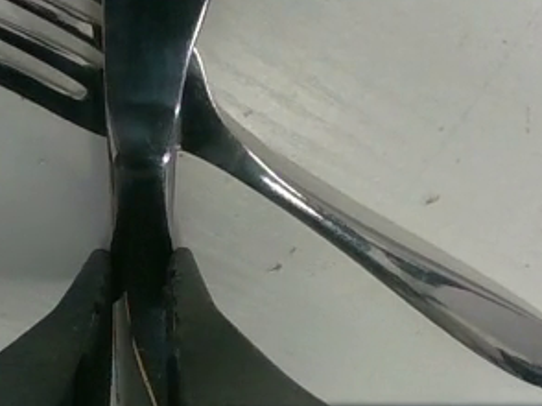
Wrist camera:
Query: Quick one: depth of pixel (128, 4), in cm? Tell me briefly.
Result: Pixel (128, 4) sits about 11.5 cm away.
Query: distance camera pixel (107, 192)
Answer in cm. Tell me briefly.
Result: The camera is 13.7 cm from pixel (107, 192).
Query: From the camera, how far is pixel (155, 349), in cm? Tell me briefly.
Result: 15.4 cm, roughly.
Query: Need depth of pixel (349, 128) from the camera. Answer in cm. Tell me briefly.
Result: It's 14.4 cm away.
